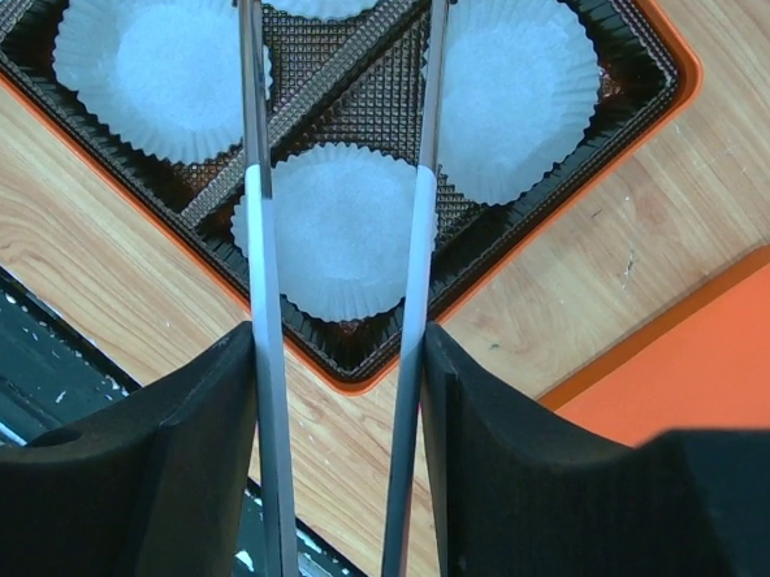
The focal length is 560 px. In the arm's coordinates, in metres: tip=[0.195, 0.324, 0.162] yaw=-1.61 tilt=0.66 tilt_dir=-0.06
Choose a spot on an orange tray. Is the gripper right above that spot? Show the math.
Orange tray: pixel (752, 359)
Where the gripper would land: (348, 246)
Gap right in the picture ≈ 0.224 m
Gap up in the picture ≈ -0.066 m
Picture right, in the arm's axes = (cos(yaw), sin(yaw)) = (cos(-1.61), sin(-1.61)) = (-0.039, -0.999)
Picture up, in the arm's axes = (-sin(yaw), cos(yaw)) = (0.999, -0.039)
Move = gap right · picture right + gap up · picture up = 0.224 · (-0.039, -0.999) + (-0.066) · (0.999, -0.039) = (-0.075, -0.221) m
New position = tip + move = (0.195, 0.324) + (-0.075, -0.221) = (0.120, 0.103) m
Distance to move = √((-0.075)² + (-0.221)²) = 0.233 m
Lined up (within 0.02 m)? 0.233 ≥ 0.02, so no
